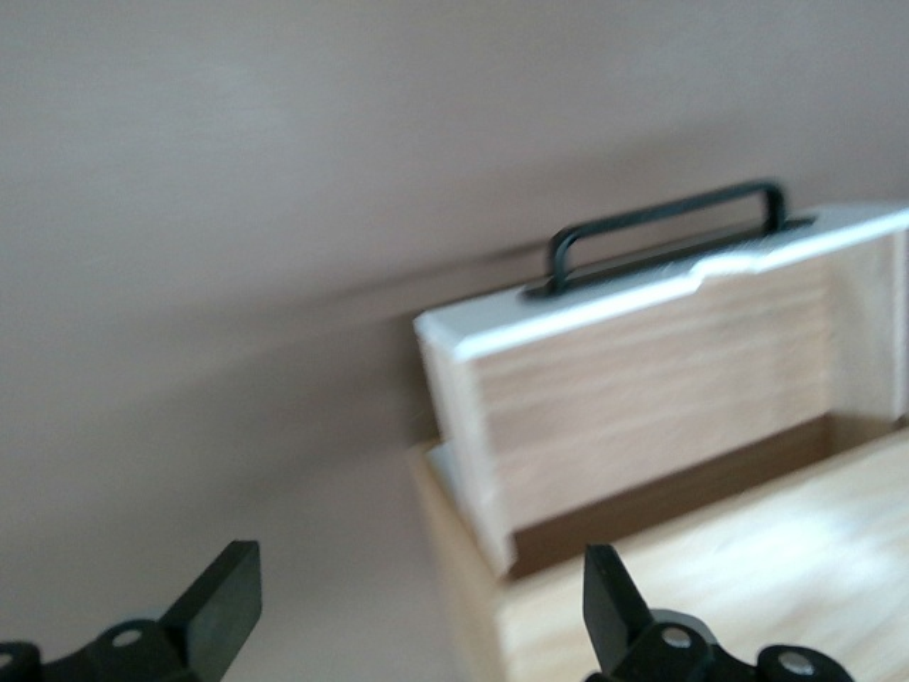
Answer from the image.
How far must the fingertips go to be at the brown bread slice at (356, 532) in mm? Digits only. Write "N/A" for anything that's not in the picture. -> N/A
Along the approach direction, how far must the gripper still advance to reach the drawer at (654, 399) in mm? Digits only. Write "N/A" for anything that's not in the picture. -> 229
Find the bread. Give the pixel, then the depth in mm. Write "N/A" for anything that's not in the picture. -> N/A
